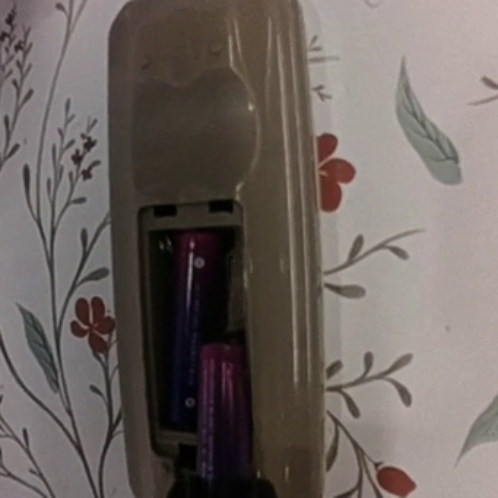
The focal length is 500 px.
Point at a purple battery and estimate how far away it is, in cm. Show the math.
Location: (199, 249)
Endpoints: (193, 428), (199, 231)
Span in pixels = sqrt((199 - 193)^2 + (428 - 231)^2) = 197 px
Actual span ≈ 4.3 cm
Distance = focal length * actual span / span in pixels = 500 * 4.3 / 197 = 10.9 cm
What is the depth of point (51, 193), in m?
0.14
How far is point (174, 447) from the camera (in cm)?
10.5
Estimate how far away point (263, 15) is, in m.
0.10
